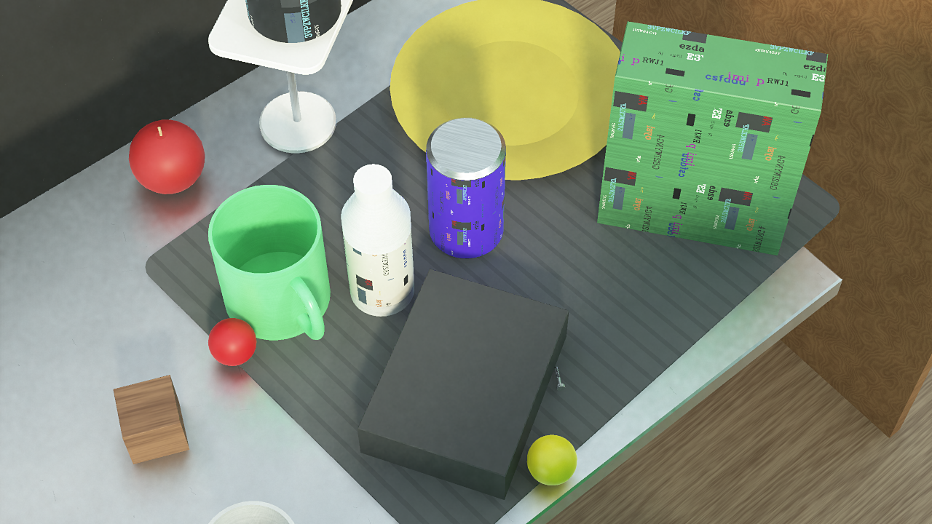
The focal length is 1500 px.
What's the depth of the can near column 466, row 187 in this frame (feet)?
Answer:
4.0
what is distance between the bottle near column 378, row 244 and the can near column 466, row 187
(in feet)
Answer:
0.3
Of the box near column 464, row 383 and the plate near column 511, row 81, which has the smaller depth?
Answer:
box
